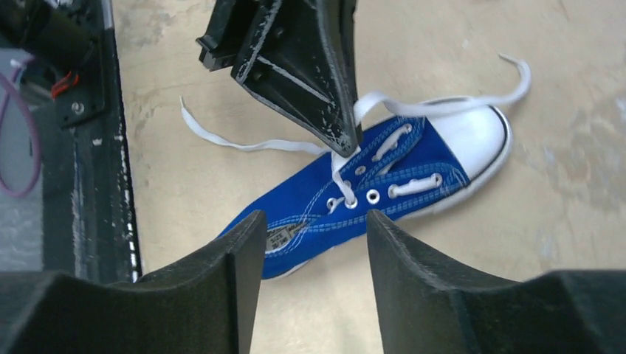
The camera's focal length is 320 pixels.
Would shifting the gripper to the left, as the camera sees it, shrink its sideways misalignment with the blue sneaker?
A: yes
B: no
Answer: B
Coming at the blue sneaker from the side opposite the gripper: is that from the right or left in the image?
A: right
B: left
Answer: A
